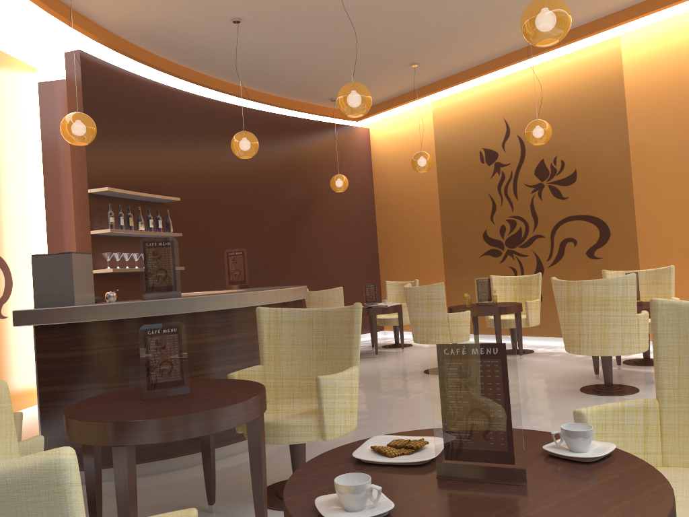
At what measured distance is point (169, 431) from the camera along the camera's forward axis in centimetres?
229

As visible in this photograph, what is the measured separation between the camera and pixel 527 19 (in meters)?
3.59

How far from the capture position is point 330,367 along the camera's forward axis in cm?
351

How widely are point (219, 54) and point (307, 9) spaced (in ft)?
5.17

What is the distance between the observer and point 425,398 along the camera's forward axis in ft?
17.7

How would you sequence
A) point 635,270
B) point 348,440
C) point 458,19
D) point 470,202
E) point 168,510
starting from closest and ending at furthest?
point 168,510 < point 348,440 < point 635,270 < point 458,19 < point 470,202

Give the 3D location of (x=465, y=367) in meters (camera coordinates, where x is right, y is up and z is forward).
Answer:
(0.29, -0.26, 1.40)

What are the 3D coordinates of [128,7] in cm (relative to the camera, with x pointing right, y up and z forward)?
(-217, 252, 600)

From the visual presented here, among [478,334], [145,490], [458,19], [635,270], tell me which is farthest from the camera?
[478,334]

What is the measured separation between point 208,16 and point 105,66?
1439mm

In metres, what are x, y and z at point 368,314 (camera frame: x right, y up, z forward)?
(0.33, -0.76, 8.19)

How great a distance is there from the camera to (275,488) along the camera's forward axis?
3.34 metres

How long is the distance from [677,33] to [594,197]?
2.07m

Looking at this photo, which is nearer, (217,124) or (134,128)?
(134,128)

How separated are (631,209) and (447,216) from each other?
2.93 meters

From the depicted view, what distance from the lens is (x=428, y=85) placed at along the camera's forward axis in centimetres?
921

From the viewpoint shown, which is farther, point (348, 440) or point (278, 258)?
point (278, 258)

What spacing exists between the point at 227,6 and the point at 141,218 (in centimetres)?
257

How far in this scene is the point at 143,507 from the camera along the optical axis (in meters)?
3.21

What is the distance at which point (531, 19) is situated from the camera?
357cm

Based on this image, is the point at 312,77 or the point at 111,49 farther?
the point at 312,77

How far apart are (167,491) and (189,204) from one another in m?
5.11

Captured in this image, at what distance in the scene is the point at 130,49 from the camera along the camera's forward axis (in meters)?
6.84
